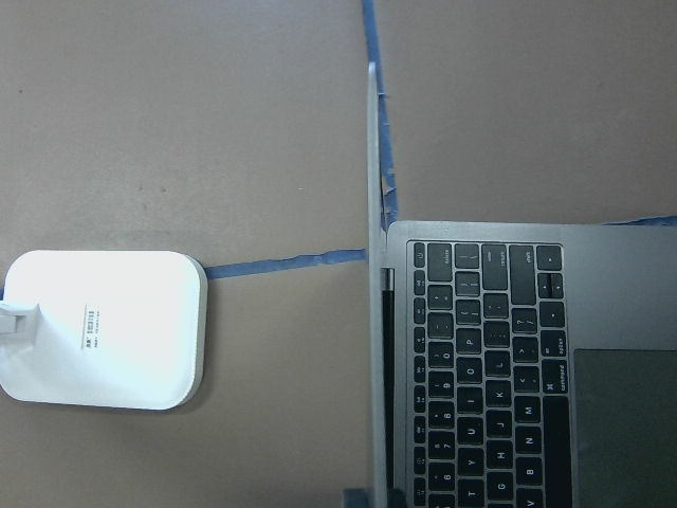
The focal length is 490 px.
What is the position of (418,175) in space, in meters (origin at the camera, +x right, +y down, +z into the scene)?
(0.060, -0.062, 0.375)

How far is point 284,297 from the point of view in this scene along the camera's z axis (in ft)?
1.240

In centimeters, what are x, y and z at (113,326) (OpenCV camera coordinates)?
(-17.5, 5.4, 38.2)

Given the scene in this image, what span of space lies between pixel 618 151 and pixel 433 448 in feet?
0.806

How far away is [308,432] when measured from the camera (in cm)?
36.0

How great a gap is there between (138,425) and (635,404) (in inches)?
13.91

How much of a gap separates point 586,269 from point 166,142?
34.0 centimetres

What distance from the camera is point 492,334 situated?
12.63 inches

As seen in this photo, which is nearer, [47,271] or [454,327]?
[454,327]

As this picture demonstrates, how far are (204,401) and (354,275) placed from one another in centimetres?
15.0

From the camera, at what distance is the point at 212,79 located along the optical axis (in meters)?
0.417

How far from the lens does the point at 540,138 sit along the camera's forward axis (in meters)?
0.364

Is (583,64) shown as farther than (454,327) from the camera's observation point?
Yes

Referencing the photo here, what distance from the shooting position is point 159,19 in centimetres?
43.6

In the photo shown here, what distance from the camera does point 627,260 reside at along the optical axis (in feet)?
1.092

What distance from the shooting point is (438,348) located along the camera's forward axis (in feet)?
1.047

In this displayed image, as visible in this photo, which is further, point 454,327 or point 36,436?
point 36,436

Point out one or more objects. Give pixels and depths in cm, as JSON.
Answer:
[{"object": "keys", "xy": [497, 360], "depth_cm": 31.7}]
